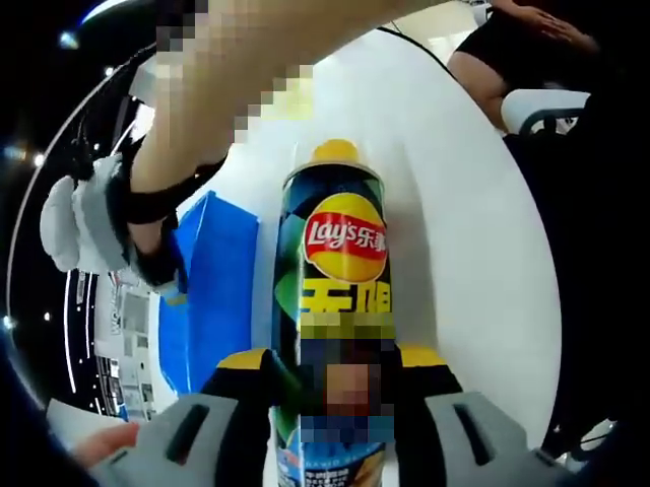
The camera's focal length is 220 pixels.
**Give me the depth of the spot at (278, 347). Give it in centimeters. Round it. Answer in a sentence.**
The spot at (278, 347) has a depth from the camera of 9 centimeters.

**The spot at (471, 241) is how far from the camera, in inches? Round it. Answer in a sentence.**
The spot at (471, 241) sits 4 inches from the camera.

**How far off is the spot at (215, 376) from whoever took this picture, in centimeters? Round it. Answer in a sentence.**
The spot at (215, 376) appears at a camera distance of 7 centimeters.

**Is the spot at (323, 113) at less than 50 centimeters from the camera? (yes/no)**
Yes

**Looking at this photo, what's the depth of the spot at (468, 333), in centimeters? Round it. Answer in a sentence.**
The distance between the lens and the spot at (468, 333) is 10 centimeters.

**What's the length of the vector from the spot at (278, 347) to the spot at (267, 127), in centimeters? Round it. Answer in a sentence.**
As the crow flies, the spot at (278, 347) to the spot at (267, 127) is 38 centimeters.

